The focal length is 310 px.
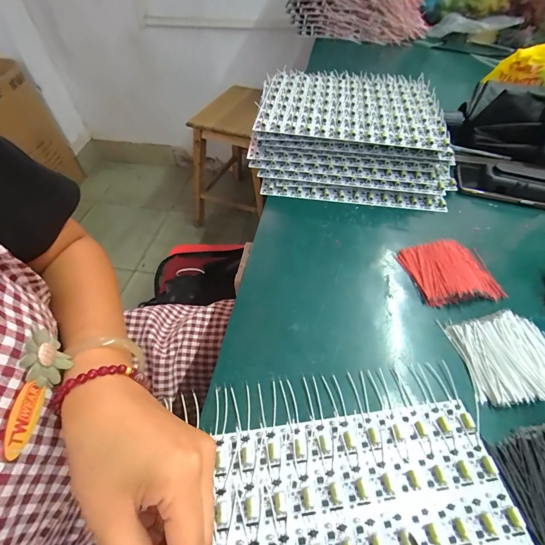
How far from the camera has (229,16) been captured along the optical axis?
1121 millimetres

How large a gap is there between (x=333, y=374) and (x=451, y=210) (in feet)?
1.109

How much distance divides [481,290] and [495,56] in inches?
30.32

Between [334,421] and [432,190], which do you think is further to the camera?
[432,190]

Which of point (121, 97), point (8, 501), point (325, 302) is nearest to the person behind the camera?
point (8, 501)

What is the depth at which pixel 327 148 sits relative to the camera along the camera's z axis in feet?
1.552

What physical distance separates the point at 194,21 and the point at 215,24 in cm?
10.0

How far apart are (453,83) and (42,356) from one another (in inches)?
42.08

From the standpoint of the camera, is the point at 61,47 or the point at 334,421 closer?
the point at 334,421

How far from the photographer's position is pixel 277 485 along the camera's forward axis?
25.0cm

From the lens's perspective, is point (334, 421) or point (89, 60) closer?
point (334, 421)

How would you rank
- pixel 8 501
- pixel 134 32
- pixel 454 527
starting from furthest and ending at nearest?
1. pixel 134 32
2. pixel 454 527
3. pixel 8 501

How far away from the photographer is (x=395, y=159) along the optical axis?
18.61 inches

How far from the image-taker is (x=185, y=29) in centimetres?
125.0

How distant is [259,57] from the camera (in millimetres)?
1183

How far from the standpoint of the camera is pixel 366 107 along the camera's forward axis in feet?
1.693

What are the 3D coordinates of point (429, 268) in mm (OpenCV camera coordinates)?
(196, -5, 384)

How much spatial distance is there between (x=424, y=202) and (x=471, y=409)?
306 millimetres

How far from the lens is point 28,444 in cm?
18.2

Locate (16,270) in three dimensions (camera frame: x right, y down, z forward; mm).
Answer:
(-173, -1, 208)

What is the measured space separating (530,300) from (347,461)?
30.0 centimetres

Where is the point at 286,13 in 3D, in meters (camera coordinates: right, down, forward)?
(0.044, -0.826, 0.980)

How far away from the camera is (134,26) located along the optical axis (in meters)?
1.298
